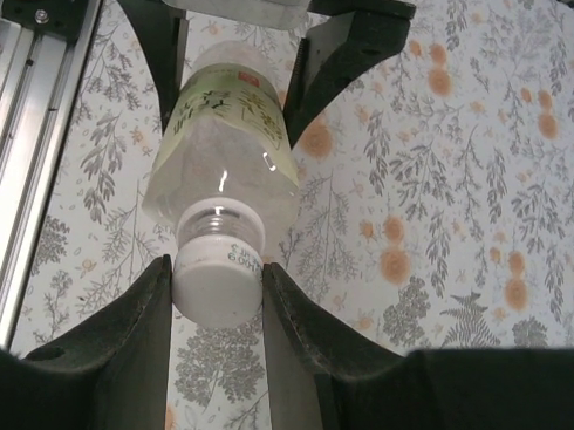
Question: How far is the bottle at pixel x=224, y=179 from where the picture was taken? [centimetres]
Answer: 17.6cm

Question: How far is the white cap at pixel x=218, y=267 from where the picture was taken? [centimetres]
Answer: 13.6cm

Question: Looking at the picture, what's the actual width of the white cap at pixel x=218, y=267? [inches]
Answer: 1.0in

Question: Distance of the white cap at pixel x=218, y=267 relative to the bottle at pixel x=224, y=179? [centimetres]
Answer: 5.0cm

